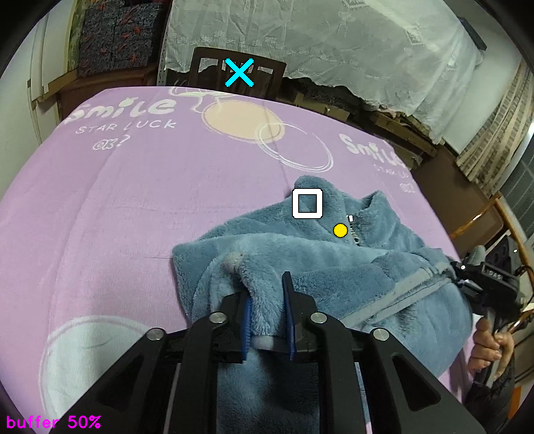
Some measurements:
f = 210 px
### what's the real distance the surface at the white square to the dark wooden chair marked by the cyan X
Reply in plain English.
My estimate is 79.4 centimeters.

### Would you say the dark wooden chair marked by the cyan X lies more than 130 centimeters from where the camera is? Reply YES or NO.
NO

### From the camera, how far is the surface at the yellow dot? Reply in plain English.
Close to 19.6 centimeters.

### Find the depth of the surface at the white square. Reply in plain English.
Around 20.0 centimeters.

